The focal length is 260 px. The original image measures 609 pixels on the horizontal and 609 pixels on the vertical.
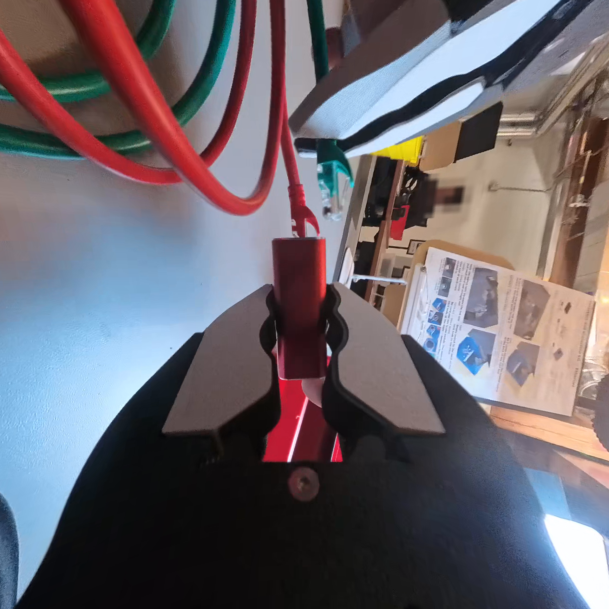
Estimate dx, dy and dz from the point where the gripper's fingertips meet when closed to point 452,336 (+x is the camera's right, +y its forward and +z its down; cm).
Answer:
(31.2, 39.3, 7.5)

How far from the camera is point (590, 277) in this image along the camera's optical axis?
8.319ft

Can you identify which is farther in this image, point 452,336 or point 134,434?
point 452,336

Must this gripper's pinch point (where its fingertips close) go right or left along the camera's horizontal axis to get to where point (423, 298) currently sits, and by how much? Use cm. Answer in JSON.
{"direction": "right", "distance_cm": 24.8}

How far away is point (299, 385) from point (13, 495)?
19.7 cm

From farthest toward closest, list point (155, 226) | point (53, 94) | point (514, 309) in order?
point (514, 309) → point (155, 226) → point (53, 94)

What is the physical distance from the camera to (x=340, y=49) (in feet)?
0.374

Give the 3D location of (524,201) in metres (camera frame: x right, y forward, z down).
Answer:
(3.527, 4.097, -1.650)

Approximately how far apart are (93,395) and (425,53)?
0.172 metres

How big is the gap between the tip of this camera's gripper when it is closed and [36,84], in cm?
11.3

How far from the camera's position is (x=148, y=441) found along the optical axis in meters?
0.060

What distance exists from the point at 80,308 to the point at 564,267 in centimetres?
544.9

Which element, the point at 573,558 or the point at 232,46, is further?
the point at 573,558

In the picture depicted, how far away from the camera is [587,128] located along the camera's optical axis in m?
3.295

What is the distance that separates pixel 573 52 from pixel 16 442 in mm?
275

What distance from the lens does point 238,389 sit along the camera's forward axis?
0.239 feet

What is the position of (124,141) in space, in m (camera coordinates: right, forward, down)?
(-0.065, 0.092, -0.059)

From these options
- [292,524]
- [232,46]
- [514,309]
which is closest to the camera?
[292,524]

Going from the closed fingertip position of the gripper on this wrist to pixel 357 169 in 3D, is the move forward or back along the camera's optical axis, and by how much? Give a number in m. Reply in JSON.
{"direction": "forward", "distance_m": 0.352}

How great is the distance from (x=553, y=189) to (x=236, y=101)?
576.1cm

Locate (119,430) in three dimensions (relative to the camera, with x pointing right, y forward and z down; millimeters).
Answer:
(-45, 63, 31)

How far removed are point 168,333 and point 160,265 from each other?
38mm

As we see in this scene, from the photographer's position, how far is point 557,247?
3819 mm

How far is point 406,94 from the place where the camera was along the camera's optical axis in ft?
0.304

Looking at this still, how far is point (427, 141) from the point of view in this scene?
6.329 feet

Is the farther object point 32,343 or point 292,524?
point 32,343

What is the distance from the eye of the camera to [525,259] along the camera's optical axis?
4.017 m
